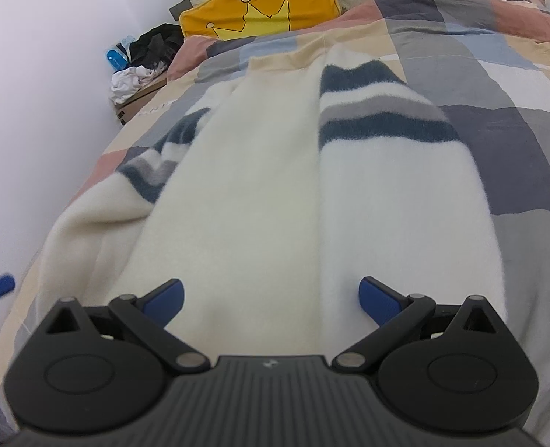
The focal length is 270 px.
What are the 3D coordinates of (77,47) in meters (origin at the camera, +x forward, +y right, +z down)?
(0.835, -0.946, -0.837)

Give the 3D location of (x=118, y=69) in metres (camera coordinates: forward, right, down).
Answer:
(1.063, -0.801, -0.782)

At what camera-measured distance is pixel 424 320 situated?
0.073 metres

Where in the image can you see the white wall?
(28,97)

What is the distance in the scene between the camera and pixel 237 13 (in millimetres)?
768

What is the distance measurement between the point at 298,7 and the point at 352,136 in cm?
79.1

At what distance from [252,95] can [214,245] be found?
11.24 inches

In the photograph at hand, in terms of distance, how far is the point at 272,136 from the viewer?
305 millimetres

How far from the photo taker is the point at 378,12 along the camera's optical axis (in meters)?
0.531

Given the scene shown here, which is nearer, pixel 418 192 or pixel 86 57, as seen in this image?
pixel 418 192

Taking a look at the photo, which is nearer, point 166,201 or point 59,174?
point 166,201

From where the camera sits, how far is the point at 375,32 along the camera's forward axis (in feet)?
1.676

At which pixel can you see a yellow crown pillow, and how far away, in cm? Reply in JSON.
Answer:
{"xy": [267, 10], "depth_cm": 72.7}

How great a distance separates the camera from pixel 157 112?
25.70 inches

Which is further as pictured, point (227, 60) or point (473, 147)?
point (227, 60)

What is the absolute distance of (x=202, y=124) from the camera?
14.00 inches

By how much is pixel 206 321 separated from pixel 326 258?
3.91 inches

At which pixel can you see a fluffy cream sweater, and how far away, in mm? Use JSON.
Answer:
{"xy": [267, 190], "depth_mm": 254}

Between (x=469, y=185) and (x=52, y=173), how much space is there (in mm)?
1324

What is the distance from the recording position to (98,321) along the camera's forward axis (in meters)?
0.073

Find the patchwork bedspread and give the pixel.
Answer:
(507, 143)
